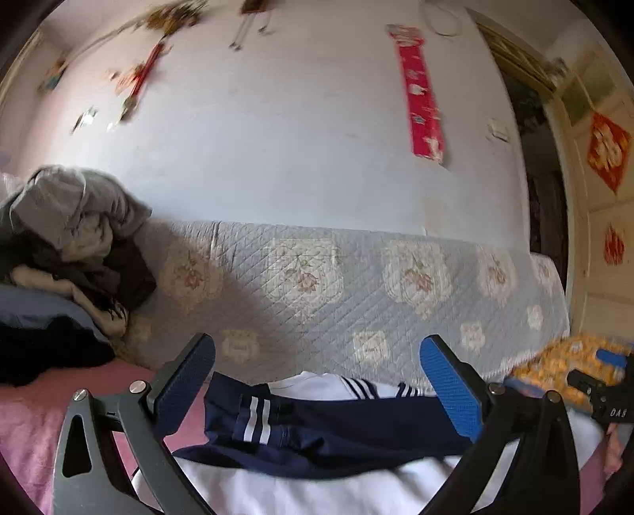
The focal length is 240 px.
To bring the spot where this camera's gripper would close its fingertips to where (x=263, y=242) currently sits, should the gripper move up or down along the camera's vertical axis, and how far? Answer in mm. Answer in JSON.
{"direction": "up", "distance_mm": 92}

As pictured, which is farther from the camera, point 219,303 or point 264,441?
point 219,303

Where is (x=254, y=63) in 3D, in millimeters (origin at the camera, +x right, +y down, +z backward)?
(-237, -764, -669)

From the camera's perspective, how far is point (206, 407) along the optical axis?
277mm

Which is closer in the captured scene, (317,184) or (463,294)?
(463,294)

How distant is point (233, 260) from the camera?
57.7 centimetres

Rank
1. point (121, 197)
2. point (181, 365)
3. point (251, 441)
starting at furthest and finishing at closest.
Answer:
1. point (121, 197)
2. point (251, 441)
3. point (181, 365)

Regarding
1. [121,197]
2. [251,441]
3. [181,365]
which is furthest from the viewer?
[121,197]

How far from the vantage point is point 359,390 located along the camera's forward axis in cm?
39.2

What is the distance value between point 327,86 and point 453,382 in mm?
889

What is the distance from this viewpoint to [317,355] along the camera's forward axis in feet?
1.68

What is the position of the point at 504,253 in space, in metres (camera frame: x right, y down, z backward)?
(0.591, -0.038, -0.606)

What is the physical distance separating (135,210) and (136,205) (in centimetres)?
1.9

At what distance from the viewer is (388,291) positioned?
565 millimetres

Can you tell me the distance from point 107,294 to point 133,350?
5.95 inches

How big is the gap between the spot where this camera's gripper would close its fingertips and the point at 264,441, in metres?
0.21

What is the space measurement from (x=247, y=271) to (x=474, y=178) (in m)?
0.79

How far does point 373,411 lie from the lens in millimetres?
346

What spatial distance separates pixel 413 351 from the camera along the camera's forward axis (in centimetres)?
51.3

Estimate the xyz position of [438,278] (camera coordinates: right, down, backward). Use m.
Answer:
(0.313, 0.033, -0.575)

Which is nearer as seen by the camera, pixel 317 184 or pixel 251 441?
pixel 251 441

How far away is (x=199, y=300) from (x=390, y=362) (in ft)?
1.54

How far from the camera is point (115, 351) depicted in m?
0.38

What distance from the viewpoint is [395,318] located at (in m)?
0.55

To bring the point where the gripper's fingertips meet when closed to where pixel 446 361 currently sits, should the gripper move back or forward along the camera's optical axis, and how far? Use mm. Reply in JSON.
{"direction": "back", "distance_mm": 44}

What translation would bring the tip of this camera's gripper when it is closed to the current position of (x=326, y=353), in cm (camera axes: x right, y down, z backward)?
(2.1, 15.8, -38.4)

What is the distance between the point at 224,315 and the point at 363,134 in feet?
2.14
